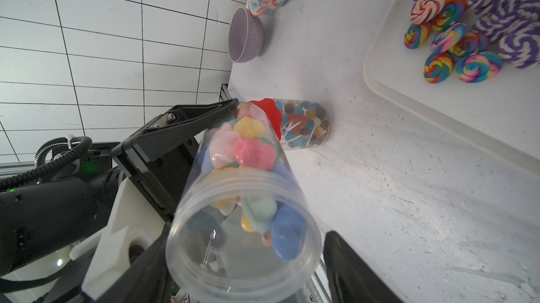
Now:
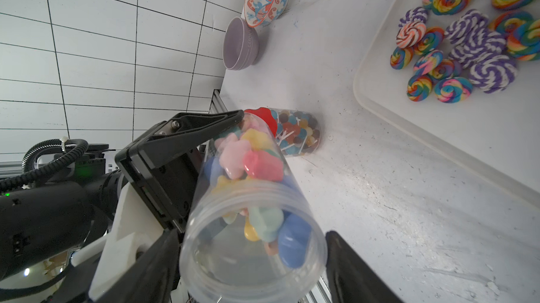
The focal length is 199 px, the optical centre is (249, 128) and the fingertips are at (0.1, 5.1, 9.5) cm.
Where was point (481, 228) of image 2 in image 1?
[513, 223]
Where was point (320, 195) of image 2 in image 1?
[330, 188]
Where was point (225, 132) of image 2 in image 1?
[219, 121]
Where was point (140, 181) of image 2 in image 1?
[137, 175]
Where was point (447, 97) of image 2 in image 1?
[472, 76]
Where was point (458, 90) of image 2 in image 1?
[485, 67]
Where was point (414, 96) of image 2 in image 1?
[432, 77]
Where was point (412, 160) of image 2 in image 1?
[431, 148]
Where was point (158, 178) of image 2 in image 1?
[155, 172]
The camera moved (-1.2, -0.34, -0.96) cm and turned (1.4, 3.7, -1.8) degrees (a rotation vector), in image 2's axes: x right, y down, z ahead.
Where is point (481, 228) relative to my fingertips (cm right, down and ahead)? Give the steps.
Match in image 1: (513, 223)
Lens distortion: small
With the camera's turn undone = (513, 223) rotated by (-1.4, -3.7, 1.8) degrees = (480, 229)
Shift in x = 480 - 481 = -1 px, too small to triangulate
Estimated depth: about 18.0 cm
Right of the camera: about 21.1 cm
Down from the camera: about 8.5 cm
Offset = (right, down, depth) - fingertips = (21.1, 8.5, 18.0) - (0.1, 5.1, 9.5) = (21.0, 3.4, 8.5) cm
Between the fingers? no
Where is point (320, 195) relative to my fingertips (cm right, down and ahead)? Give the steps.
Match in image 1: (330, 188)
Lens distortion: small
With the camera's turn undone = (330, 188) rotated by (-1.4, -3.7, 1.8) degrees = (314, 194)
Shift in x = 314 - 320 = -6 px, too small to triangulate
Estimated depth: about 33.1 cm
Right of the camera: about 11.7 cm
Down from the camera: about 10.3 cm
Offset = (right, down, depth) - fingertips = (11.7, 10.3, 33.1) - (0.1, 5.1, 9.5) = (11.6, 5.2, 23.6) cm
Between the fingers? no
